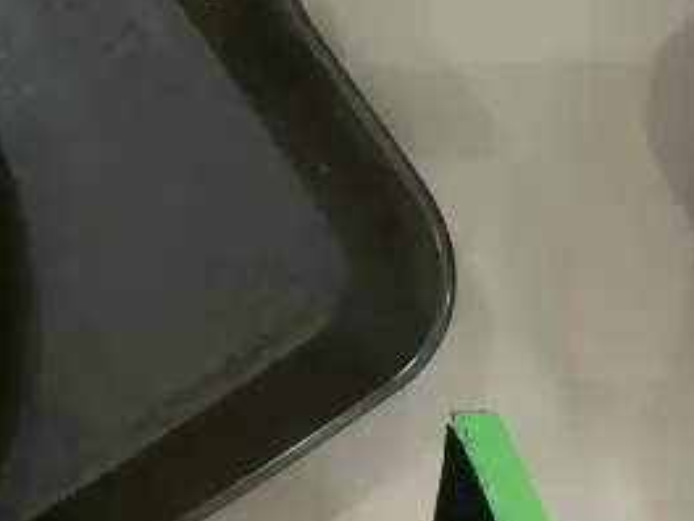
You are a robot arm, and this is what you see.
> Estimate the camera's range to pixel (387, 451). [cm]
about 24.1 cm
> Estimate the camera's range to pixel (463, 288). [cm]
about 24.4 cm
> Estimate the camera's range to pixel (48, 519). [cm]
about 22.9 cm
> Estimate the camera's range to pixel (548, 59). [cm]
about 24.7 cm
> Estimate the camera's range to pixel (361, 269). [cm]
about 23.5 cm
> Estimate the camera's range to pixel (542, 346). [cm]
about 24.5 cm
